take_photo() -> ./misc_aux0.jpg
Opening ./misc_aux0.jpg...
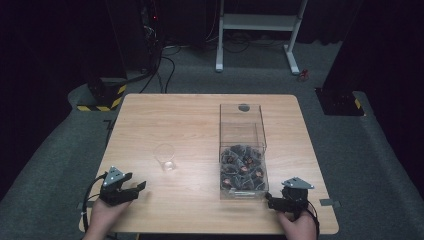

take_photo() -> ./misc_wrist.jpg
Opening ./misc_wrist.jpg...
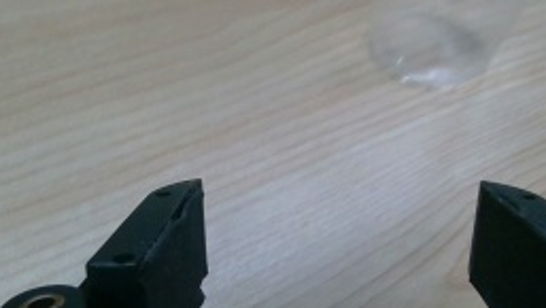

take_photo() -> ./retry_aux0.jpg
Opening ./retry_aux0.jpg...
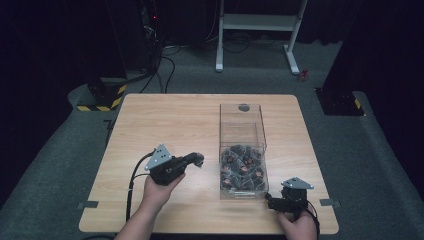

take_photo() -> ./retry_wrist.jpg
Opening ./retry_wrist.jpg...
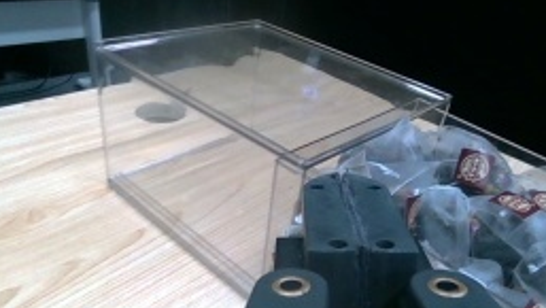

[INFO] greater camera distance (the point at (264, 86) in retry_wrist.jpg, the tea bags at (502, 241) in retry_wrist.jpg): the point at (264, 86) in retry_wrist.jpg
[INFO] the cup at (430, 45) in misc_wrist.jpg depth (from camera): 15.8 cm
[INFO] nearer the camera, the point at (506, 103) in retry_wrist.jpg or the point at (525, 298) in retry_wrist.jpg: the point at (525, 298) in retry_wrist.jpg
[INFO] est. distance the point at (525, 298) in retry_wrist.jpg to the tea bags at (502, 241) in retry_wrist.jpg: 3.7 cm
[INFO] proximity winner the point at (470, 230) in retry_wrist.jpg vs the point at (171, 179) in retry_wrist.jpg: the point at (470, 230) in retry_wrist.jpg
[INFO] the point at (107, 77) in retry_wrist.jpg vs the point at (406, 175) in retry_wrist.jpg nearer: the point at (406, 175) in retry_wrist.jpg
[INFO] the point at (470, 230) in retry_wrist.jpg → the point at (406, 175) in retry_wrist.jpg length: 4.5 cm
